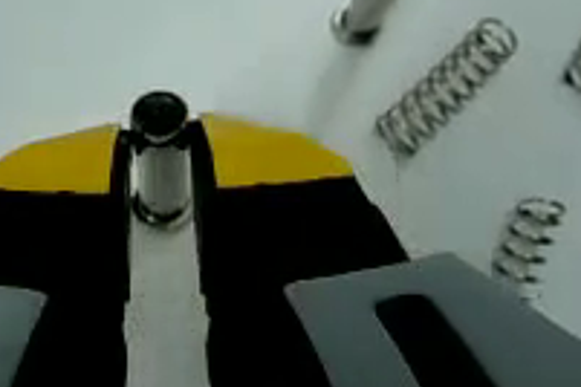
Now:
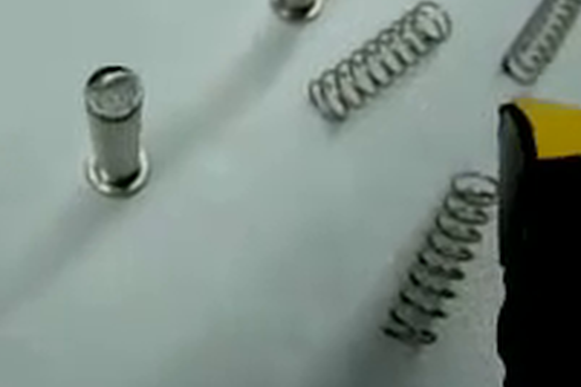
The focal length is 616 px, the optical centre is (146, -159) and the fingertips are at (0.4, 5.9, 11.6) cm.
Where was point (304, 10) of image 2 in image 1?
[368, 34]
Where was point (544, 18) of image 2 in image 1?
out of view
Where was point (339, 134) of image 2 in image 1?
[409, 166]
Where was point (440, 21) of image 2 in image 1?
[505, 39]
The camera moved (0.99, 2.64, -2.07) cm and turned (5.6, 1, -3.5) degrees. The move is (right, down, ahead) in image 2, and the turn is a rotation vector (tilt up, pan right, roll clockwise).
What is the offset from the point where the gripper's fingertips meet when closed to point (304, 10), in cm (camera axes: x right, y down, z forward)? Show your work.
Same point in image 1: (368, 34)
Lens distortion: too large to triangulate
Estimated depth ~ 19.2 cm
Right of the camera ~ 5.2 cm
Down from the camera ~ 5.6 cm
Offset = (right, down, depth) - fingertips = (5.2, 5.6, 19.2) - (0.4, 5.9, 11.6) = (4.8, -0.3, 7.6) cm
Between the fingers? no
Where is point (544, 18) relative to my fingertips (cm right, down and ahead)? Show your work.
Same point in image 1: out of view, so can't triangulate
Estimated depth ~ 17.9 cm
Right of the camera ~ 14.2 cm
Down from the camera ~ 6.3 cm
Offset = (right, down, depth) - fingertips = (14.2, 6.3, 17.9) - (0.4, 5.9, 11.6) = (13.8, 0.4, 6.3) cm
Between the fingers? no
